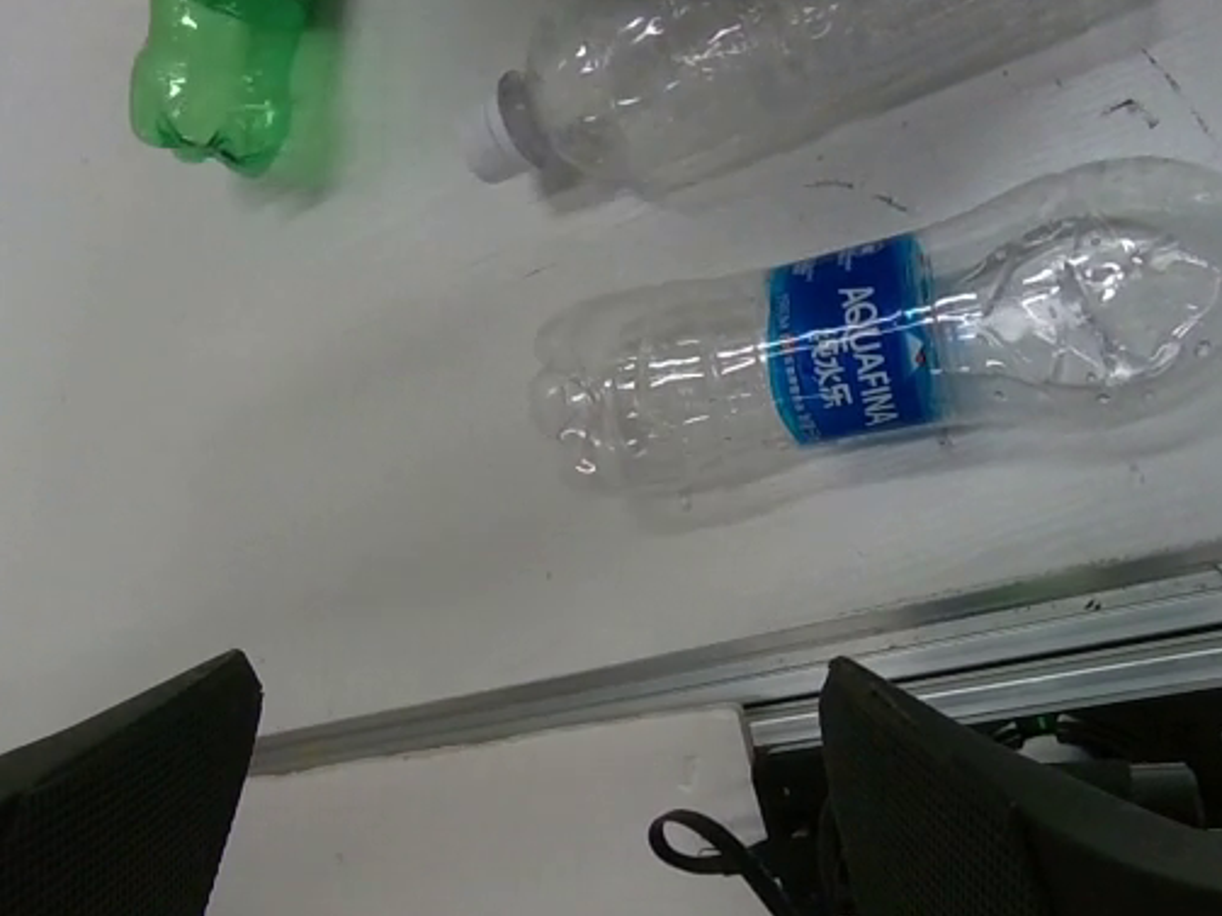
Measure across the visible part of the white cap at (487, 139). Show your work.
Physical size ~ 2.3 cm
Edges: (474, 115), (507, 177)
Size in pixels = sqrt((507 - 474)**2 + (177 - 115)**2) = 70 px
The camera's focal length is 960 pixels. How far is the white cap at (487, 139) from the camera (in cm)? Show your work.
Distance from the camera = focal length * physical size / size in pixels = 960 * 2.3 / 70 = 31.5 cm
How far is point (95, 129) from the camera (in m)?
0.472
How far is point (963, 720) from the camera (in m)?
0.308
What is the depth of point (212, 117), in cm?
38.2
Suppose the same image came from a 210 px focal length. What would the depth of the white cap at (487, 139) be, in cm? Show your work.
Distance from the camera = focal length * physical size / size in pixels = 210 * 2.3 / 70 = 6.9 cm
